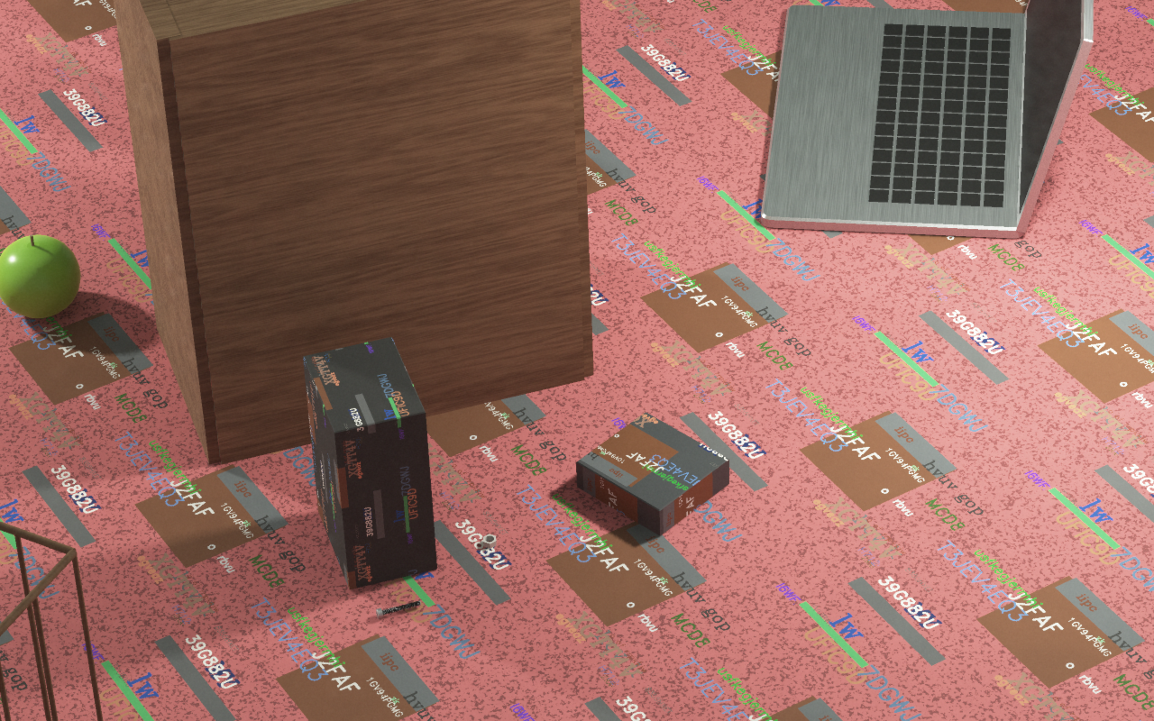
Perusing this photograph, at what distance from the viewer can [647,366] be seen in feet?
9.603

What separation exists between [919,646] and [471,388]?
1.429 ft

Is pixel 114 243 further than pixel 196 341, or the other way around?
pixel 114 243

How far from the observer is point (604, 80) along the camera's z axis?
3.236 metres

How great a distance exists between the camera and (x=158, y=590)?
274.1 cm

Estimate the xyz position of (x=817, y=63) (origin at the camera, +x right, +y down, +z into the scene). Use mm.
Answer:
(210, -260, 3225)

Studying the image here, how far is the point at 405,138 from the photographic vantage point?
2717mm

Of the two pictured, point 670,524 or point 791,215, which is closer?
point 670,524

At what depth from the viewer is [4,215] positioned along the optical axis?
3110mm

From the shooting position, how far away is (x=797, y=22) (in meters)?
3.275

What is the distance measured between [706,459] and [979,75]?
577mm

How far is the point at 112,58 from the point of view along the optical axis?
3.287m

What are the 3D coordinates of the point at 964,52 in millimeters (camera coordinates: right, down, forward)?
(339, -270, 3229)

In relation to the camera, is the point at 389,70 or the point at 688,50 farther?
the point at 688,50

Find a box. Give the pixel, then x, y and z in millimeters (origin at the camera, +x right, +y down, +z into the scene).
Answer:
(653,473), at (58, 86, 2786)

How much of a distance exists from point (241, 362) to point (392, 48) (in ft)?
0.949

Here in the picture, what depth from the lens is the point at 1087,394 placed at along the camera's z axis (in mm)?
2883

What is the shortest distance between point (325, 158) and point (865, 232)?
1.804 feet
